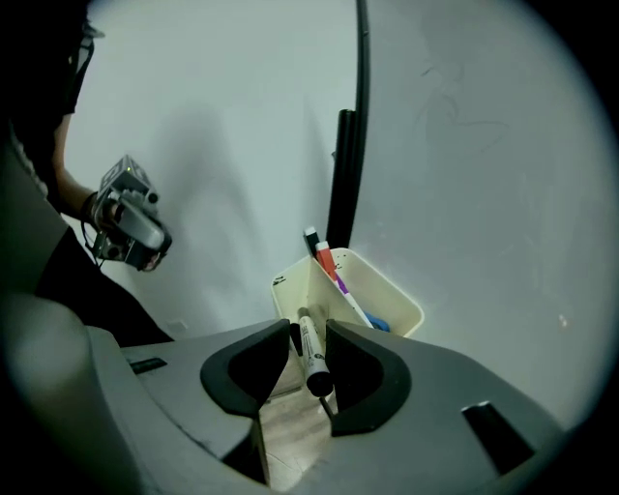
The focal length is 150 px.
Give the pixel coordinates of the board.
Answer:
(465, 145)

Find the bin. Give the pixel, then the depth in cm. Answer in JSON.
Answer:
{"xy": [389, 285], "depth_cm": 12.9}

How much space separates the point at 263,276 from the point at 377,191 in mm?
657

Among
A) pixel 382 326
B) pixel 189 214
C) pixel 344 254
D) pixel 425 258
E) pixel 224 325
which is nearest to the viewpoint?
pixel 425 258

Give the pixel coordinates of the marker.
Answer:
(312, 360)

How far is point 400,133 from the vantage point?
0.300 feet

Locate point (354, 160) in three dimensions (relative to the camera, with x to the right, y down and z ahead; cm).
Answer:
(4.7, -9.1, 14.0)

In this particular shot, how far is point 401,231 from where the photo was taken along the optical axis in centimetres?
11.2

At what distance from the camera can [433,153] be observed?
0.07 meters

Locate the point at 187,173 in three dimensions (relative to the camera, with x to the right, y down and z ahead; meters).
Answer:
(-0.413, -0.244, 0.373)

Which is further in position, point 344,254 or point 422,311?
point 344,254

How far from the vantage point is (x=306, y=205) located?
2.029 feet

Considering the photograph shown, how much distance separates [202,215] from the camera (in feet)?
1.49

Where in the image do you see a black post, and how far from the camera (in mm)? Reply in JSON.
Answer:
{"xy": [345, 184], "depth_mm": 156}

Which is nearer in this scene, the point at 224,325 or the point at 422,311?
the point at 422,311

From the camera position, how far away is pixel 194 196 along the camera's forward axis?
16.42 inches

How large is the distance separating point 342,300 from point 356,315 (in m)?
0.02

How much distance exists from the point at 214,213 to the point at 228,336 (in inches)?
21.09

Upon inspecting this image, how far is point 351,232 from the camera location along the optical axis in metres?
0.17

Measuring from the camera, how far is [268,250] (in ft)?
2.08

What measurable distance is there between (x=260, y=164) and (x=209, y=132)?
21.0 cm
